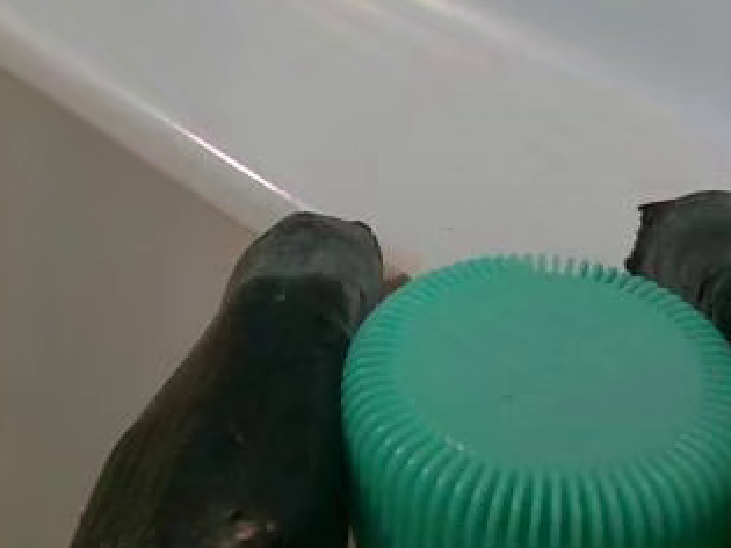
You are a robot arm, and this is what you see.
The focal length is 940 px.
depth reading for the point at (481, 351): 71 millimeters
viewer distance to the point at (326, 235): 87 millimeters
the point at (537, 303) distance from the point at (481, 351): 7 millimeters
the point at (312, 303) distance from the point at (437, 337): 11 millimeters
